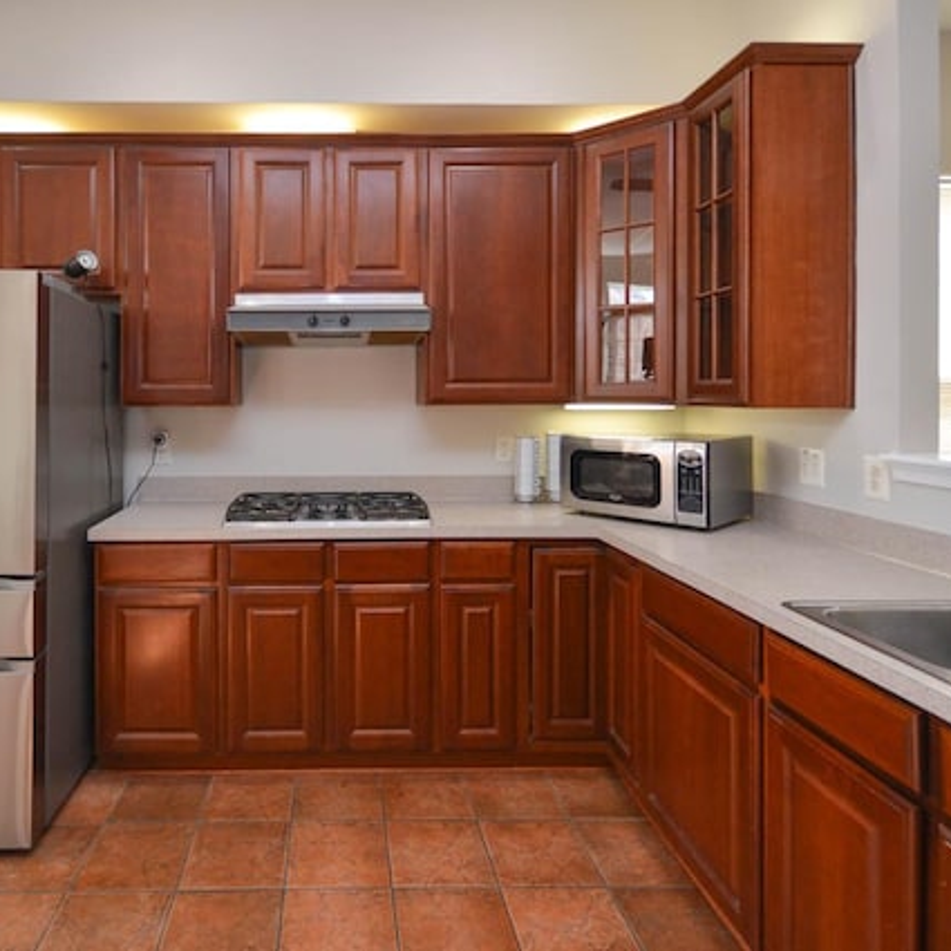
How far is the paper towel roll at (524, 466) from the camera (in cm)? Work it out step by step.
Edge pixels: (526, 436), (525, 503)
Real span ≈ 27.6 cm
Apparent span = √((526 − 525)² + (503 − 436)²) = 67 px
Focal length ≈ 790 px
Depth = focal length × real span ÷ apparent span = 790 × 27.6 ÷ 67 = 325.4 cm
